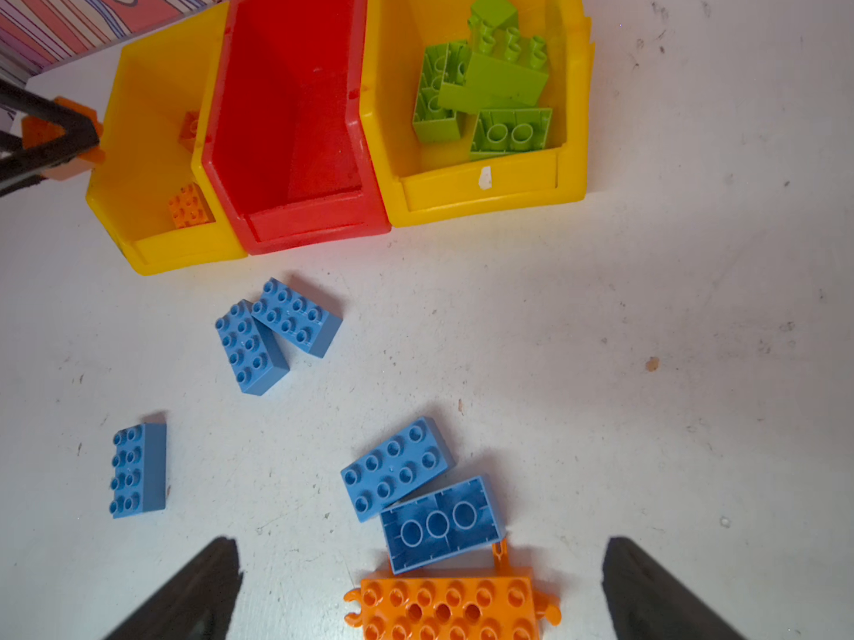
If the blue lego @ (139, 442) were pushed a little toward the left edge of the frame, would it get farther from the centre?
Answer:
Yes.
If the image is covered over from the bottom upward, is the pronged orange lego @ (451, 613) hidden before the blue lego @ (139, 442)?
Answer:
Yes.
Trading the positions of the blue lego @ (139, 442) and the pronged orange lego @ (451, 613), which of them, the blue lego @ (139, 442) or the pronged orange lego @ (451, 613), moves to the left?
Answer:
The pronged orange lego.
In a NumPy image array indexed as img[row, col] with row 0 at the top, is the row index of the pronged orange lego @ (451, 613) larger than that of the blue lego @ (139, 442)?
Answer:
Yes.
